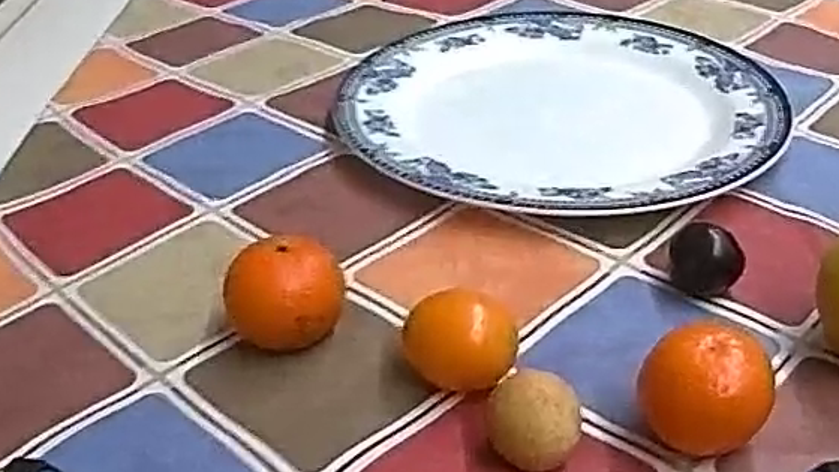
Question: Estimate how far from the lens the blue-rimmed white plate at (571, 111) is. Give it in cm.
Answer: 44.2 cm

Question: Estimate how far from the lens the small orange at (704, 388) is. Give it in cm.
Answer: 24.0 cm

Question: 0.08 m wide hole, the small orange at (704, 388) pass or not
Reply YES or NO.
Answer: YES

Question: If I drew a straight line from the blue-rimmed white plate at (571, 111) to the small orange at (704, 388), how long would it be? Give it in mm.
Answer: 225 mm

